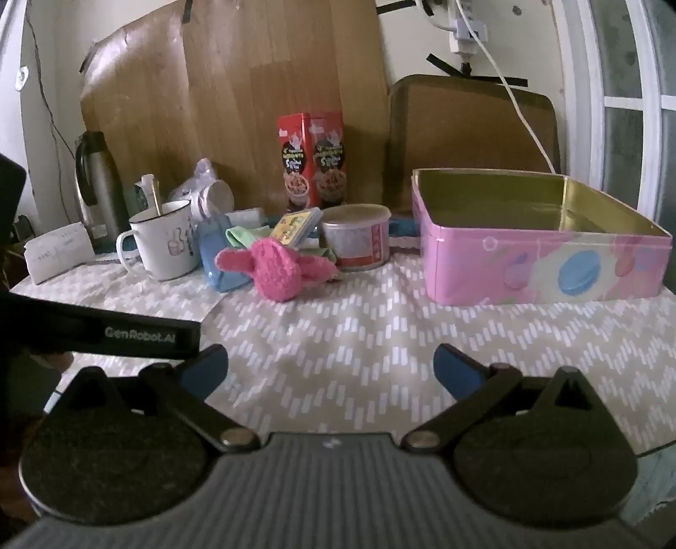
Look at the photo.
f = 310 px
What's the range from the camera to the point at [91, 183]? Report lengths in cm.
Roughly 49.8 centimetres
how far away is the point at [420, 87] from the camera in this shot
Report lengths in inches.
Roughly 19.2 inches
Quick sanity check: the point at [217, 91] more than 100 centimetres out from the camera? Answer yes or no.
No
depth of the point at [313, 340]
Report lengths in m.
Roughly 0.234 metres
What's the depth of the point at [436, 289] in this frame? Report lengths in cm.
Roughly 25.3 centimetres
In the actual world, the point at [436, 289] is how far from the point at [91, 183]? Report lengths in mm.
Roughly 678 millimetres
